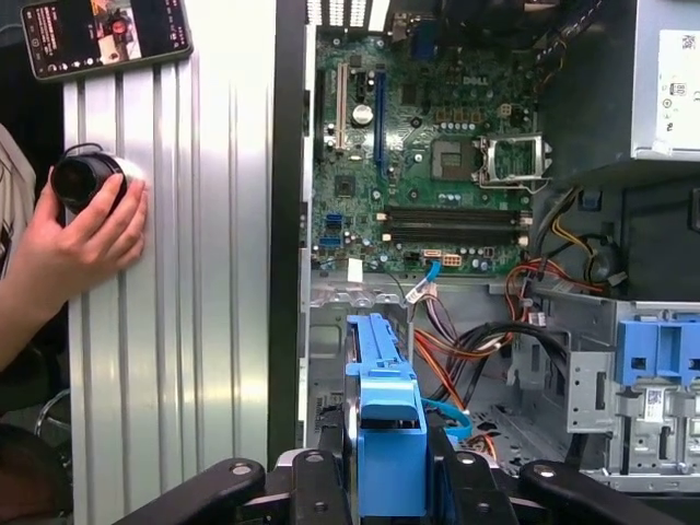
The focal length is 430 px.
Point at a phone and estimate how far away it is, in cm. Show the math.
Location: (77, 37)
Opposite edges: (27, 45), (184, 19)
Apparent size = sqrt((184 - 27)^2 + (45 - 19)^2) = 159 px
Physical size: about 16.5 cm
Distance = focal length * physical size / apparent size = 430 * 16.5 / 159 = 44.6 cm
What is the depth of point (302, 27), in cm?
28.9
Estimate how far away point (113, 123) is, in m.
0.456
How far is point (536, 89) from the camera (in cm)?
45.3
